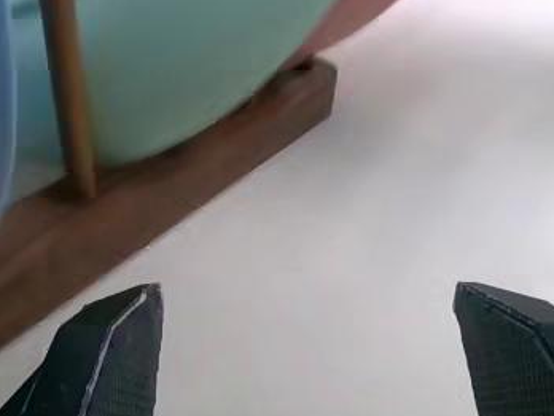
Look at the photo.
| the surface at (x=131, y=208) depth value | 17.4 cm |
| camera depth of the surface at (x=419, y=171) | 23.6 cm |
| the surface at (x=311, y=348) depth (from camera) | 16.2 cm |
| the surface at (x=384, y=150) z distance from camera | 24.5 cm |
| distance the surface at (x=131, y=208) to the surface at (x=284, y=217) | 5.4 cm |
| est. distance the surface at (x=311, y=348) to the surface at (x=137, y=80) | 8.1 cm |
| front-most of the surface at (x=128, y=298), the surface at (x=137, y=80) | the surface at (x=128, y=298) |
